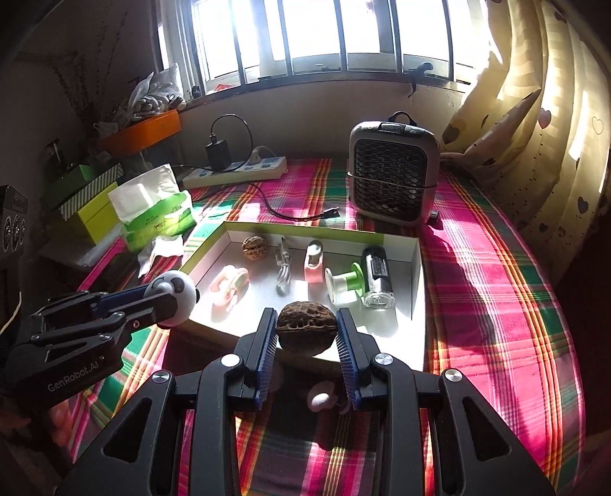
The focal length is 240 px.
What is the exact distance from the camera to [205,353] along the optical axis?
7.57 inches

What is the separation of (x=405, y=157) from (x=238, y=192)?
324mm

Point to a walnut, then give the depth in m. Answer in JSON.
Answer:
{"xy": [307, 331], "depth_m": 0.103}

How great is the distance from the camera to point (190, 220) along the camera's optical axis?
35.7 centimetres

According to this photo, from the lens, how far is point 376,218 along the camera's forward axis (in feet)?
1.00

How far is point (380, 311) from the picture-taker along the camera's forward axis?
20.4 centimetres

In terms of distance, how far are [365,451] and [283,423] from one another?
0.07 metres

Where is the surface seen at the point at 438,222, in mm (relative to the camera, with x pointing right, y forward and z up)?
(195, 299, 49)

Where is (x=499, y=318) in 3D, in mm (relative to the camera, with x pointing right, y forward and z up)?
(199, 171, -63)

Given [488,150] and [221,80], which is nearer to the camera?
[488,150]

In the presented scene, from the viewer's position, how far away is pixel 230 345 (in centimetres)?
18.4

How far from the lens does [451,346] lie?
16.5 cm

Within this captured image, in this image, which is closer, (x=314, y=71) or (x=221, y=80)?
(x=314, y=71)

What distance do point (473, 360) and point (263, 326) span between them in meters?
0.18

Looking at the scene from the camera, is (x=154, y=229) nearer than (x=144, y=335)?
No

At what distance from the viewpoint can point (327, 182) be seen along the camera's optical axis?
42.7cm

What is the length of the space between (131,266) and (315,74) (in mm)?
574

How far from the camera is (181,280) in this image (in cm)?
15.7
